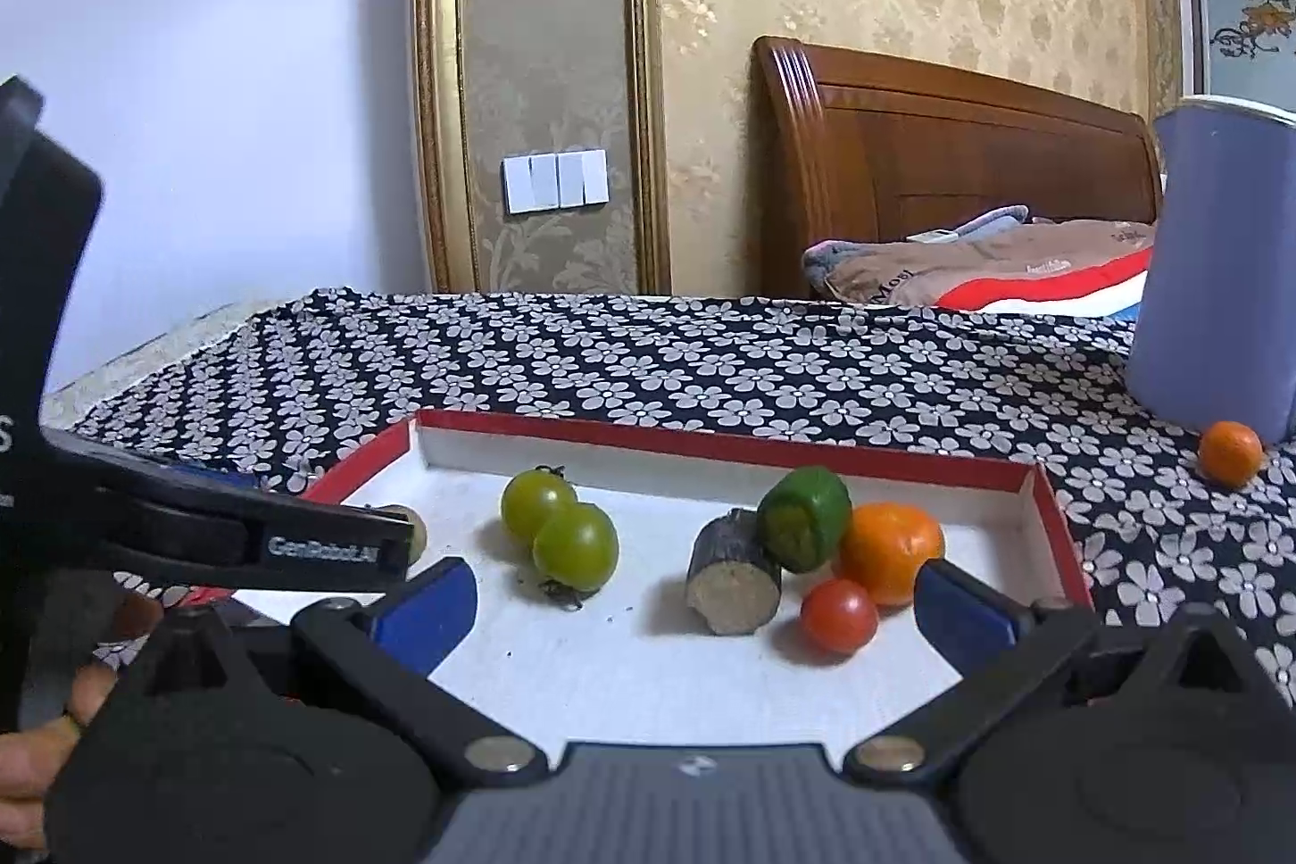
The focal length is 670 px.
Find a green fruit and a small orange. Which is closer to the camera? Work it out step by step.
Green fruit: pixel (577, 546), depth: about 24.8 cm
Small orange: pixel (1232, 453), depth: about 29.2 cm
Depths: 24.8 < 29.2
Answer: green fruit
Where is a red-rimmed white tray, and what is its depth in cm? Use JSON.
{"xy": [632, 668], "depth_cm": 22.1}
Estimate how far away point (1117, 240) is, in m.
1.415
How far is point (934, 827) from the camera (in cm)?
4.6
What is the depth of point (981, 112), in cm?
142.4
